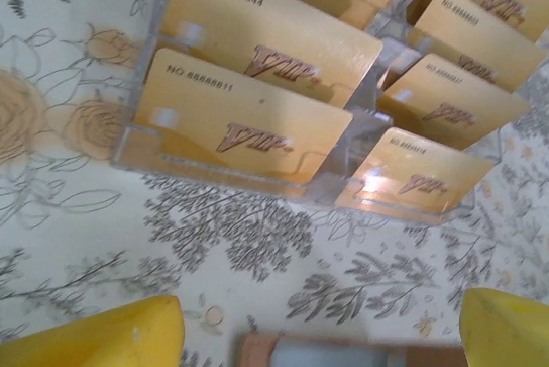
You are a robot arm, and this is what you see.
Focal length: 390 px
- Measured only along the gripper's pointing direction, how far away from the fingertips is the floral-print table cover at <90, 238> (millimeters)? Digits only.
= 52
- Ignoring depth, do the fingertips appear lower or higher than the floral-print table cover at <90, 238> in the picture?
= lower
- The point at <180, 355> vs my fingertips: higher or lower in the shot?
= lower
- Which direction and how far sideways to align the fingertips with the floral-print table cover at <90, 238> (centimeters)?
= 8.7 to the left
